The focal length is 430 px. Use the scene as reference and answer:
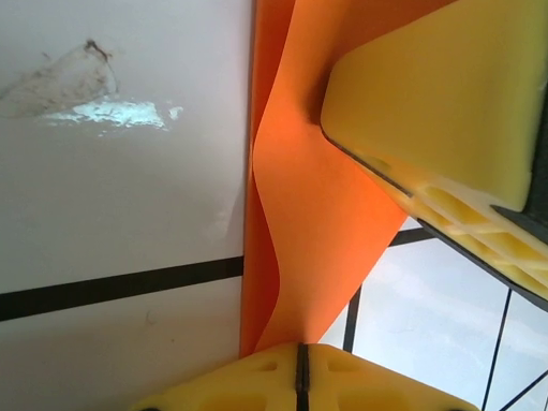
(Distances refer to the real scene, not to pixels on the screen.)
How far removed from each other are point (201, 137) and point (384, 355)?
0.086 metres

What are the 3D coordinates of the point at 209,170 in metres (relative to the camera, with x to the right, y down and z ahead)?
(-0.011, -0.006, 0.072)

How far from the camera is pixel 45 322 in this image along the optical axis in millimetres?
62

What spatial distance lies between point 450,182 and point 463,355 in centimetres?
12.2

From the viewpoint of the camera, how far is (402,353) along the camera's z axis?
126mm

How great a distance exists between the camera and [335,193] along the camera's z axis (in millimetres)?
91

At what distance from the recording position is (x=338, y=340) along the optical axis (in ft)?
0.344

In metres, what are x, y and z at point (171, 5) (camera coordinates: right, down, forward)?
(-0.015, -0.029, 0.062)

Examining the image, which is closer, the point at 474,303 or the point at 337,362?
the point at 337,362

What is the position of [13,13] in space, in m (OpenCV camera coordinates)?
(-0.031, -0.023, 0.052)

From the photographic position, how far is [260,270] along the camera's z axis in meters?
0.084

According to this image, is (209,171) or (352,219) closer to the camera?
(209,171)

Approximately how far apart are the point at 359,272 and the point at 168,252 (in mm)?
49

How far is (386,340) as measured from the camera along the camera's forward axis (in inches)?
4.68

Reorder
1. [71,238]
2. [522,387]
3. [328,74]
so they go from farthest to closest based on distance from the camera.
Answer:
[522,387]
[328,74]
[71,238]

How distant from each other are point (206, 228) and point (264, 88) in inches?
1.03

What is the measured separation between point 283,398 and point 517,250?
45 mm

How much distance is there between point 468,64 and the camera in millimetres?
58

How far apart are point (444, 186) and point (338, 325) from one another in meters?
0.054

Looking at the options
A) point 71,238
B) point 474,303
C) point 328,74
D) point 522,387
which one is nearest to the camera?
point 71,238

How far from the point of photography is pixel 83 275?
0.208 ft

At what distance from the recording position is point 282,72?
0.076 metres

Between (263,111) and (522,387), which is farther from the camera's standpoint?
(522,387)
